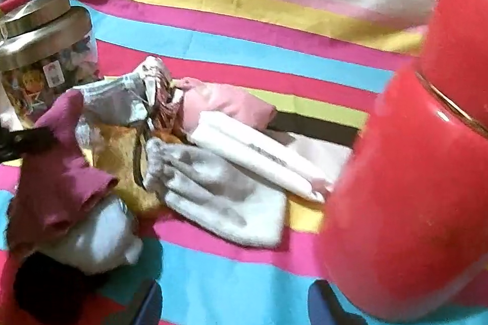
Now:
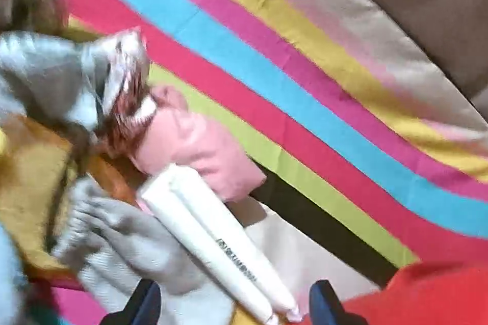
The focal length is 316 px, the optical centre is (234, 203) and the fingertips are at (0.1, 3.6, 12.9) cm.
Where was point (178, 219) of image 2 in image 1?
[220, 145]
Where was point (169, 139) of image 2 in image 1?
[198, 105]
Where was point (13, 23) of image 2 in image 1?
[65, 82]
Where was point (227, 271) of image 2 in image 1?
[269, 168]
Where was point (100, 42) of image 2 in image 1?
[131, 70]
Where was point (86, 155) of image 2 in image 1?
[148, 129]
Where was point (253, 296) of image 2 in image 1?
[295, 181]
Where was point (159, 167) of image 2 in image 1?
[197, 121]
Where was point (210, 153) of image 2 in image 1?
[228, 102]
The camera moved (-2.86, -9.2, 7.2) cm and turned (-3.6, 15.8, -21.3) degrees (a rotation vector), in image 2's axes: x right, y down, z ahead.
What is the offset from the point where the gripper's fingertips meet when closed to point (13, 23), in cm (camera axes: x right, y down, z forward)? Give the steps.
Match in image 1: (65, 82)
Lens distortion: too large to triangulate
Depth by eye ≈ 16.7 cm
Right of the camera ≈ -17.1 cm
Down from the camera ≈ -13.9 cm
From the fingertips = (right, down, depth) − fingertips = (-17.1, -13.9, 16.7) − (0.1, 3.6, 12.9) = (-17.2, -17.5, 3.8) cm
Between the fingers? no
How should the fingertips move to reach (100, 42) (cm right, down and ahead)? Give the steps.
Match in image 1: (131, 70)
Lens distortion: large, but it mostly cancels out here
Corrected for the turn = (131, 70) rotated by (3.6, -15.8, 21.3) degrees = (91, -22)
Disparity in y = -22 − 42 = -64 px
Pixels from centre = -22 − 203 = -225 px
Depth = (focal length × move down − pixels from centre × move ahead) ÷ disparity = (316 × (-9.2) − (-225) × 7.2) ÷ (-64) = (-2907.2 − (-1620)) ÷ (-64) = -1287.2 ÷ (-64) = 20.1 cm
Right of the camera ≈ -10.2 cm
Down from the camera ≈ -12.3 cm
From the fingertips = (right, down, depth) − fingertips = (-10.2, -12.3, 20.1) − (0.1, 3.6, 12.9) = (-10.3, -15.9, 7.2) cm
Between the fingers? no
